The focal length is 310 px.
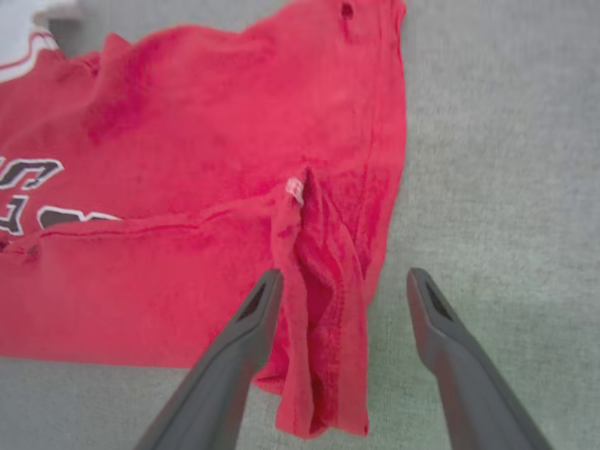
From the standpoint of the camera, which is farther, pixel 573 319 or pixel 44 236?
pixel 44 236

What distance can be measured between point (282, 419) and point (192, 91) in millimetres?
177

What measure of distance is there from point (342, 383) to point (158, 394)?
0.371 feet

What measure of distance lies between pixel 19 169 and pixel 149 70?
0.12 m

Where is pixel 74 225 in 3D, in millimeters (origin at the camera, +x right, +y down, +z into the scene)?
(-133, 0, 198)

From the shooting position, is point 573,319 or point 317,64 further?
point 317,64

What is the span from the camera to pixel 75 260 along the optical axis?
0.20m

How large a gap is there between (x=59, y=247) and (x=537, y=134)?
0.27 metres

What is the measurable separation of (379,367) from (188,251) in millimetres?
112

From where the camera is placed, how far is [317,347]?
0.13 metres

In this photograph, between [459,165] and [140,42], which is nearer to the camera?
[459,165]

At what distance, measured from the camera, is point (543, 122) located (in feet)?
0.45

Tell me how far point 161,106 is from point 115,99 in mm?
30

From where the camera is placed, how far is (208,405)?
64 mm

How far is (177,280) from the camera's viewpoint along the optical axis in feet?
0.56

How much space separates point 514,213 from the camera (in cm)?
13.2

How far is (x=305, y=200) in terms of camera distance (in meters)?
0.14

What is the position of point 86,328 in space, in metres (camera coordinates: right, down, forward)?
(-0.121, 0.059, 0.189)

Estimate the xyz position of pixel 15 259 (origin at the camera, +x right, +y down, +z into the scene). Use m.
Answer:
(-0.178, 0.022, 0.210)

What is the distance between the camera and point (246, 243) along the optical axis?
15.8 cm

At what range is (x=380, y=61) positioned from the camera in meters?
0.16
